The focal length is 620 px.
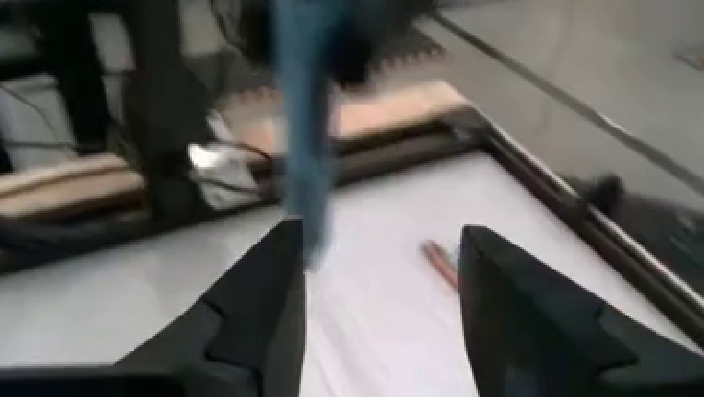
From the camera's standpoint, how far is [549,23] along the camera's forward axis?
132.93 inches

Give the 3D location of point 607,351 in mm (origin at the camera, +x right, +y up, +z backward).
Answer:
(26, -15, -65)

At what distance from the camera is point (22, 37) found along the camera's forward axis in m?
0.891

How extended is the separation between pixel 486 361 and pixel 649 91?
2.984 metres

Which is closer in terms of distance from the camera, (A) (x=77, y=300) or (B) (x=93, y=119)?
(A) (x=77, y=300)

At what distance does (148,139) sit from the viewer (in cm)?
58.1

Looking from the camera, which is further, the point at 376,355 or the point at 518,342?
the point at 376,355

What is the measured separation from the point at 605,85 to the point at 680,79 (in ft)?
1.212

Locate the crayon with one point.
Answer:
(300, 48)

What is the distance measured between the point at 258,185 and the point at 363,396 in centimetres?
27.7

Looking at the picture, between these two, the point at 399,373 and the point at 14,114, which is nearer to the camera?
the point at 399,373

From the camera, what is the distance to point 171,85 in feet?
1.832

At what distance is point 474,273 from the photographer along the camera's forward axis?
0.316 feet

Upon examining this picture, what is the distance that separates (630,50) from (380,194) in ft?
9.349

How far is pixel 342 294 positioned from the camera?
57.9 cm

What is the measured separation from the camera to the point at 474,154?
76.6 centimetres

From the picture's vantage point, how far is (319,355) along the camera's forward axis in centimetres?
52.4

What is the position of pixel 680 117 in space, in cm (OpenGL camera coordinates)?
(133.4, 33.3, -255.7)
